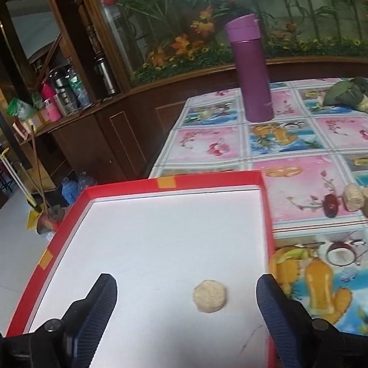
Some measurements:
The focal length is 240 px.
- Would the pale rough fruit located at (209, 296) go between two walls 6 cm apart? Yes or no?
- yes
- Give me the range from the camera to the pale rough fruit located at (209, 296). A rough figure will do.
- approx. 19 cm
